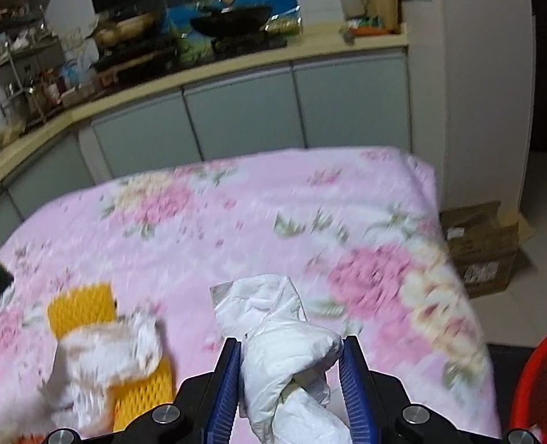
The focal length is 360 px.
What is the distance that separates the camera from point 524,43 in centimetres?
71.7

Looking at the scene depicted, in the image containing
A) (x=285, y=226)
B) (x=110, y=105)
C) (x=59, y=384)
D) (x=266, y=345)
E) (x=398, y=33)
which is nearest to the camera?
(x=266, y=345)

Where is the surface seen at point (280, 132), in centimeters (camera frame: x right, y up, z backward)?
(2.3, 30.1, -117.1)

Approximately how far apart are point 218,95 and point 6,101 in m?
0.96

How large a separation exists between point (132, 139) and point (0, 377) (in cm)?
103.0

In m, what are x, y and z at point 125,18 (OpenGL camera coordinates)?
(-0.571, 0.801, -1.126)

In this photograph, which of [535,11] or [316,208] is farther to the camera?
[535,11]

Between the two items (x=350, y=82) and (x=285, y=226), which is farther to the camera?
(x=350, y=82)

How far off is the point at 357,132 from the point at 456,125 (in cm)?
37.0

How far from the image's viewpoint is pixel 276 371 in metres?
0.10

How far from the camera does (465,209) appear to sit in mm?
1017

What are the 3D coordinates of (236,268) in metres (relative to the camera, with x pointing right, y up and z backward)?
(-0.034, -0.042, -0.322)

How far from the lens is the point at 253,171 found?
0.47 meters

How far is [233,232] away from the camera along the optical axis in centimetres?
37.2

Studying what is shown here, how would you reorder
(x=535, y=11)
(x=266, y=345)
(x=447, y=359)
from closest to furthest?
1. (x=266, y=345)
2. (x=447, y=359)
3. (x=535, y=11)

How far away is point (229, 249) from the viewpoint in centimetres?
34.7

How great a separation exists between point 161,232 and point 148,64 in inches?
41.07

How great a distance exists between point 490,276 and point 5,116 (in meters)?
1.94

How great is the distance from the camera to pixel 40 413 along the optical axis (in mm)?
218

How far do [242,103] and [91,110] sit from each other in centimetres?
53.6

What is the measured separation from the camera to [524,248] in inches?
44.76

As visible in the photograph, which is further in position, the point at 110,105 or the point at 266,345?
the point at 110,105

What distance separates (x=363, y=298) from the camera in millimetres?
255
